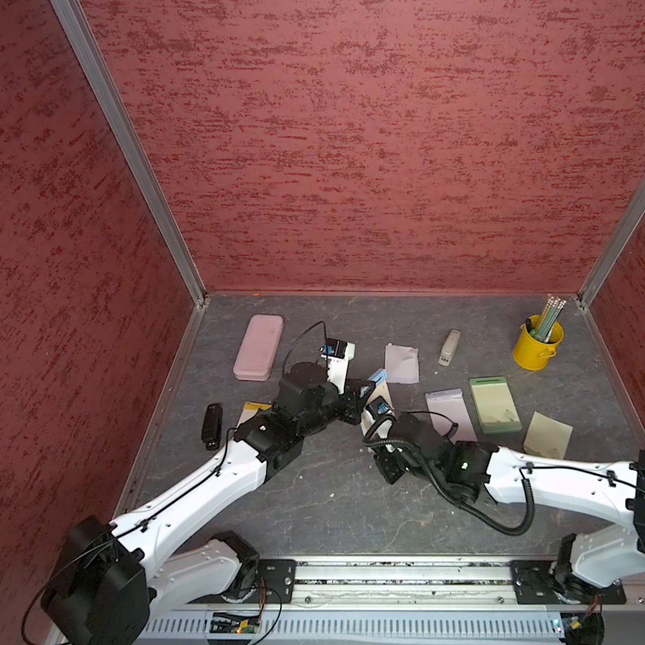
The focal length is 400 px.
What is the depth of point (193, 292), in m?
1.236
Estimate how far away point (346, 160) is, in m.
0.933
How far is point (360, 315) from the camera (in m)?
1.185
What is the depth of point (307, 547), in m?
0.795
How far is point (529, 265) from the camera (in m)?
1.180
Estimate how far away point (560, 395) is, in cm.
102.5
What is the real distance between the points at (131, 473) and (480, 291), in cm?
105.5
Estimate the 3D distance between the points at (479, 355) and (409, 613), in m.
0.619
